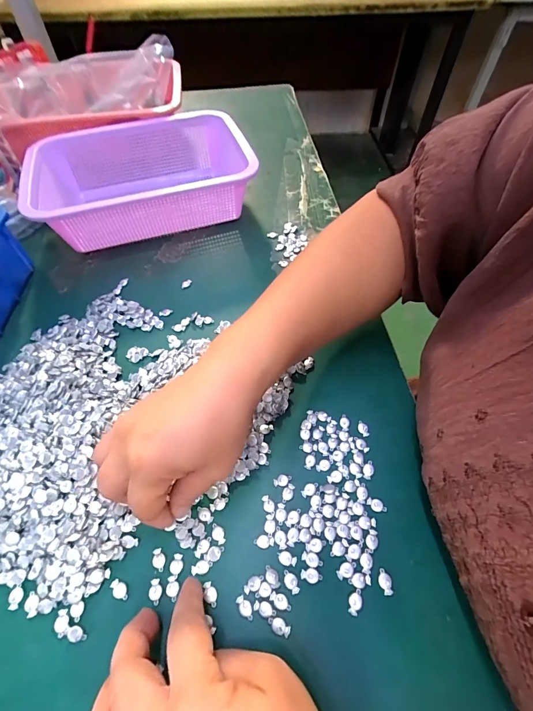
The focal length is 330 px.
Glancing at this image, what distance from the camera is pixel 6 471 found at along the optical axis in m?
0.247

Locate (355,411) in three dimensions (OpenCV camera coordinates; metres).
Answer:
(0.076, 0.049, 0.286)

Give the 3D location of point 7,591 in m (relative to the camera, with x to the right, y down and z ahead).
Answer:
(-0.174, 0.159, 0.223)

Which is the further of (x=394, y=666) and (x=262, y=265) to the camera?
(x=262, y=265)

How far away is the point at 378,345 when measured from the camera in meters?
0.328

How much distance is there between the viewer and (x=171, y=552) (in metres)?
0.233

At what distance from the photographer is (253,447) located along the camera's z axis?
267mm

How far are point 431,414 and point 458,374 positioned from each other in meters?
0.036

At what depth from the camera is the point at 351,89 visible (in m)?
1.869

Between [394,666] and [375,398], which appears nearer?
[394,666]

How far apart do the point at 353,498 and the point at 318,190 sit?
418 millimetres

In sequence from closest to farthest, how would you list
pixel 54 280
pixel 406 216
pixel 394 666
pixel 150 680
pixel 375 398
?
pixel 150 680
pixel 394 666
pixel 406 216
pixel 375 398
pixel 54 280

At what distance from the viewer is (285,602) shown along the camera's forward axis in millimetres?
214

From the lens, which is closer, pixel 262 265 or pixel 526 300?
pixel 526 300

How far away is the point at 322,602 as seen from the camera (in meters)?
0.214

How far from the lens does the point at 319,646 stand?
7.95 inches

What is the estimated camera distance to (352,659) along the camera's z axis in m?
0.197

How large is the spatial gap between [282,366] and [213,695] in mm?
161

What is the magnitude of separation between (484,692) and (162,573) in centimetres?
20.3

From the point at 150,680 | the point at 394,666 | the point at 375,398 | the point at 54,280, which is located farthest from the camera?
the point at 54,280

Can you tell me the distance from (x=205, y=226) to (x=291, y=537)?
37.0 cm

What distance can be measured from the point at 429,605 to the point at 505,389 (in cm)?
14.8

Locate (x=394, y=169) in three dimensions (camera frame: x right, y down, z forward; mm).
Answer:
(779, -1134, 2022)
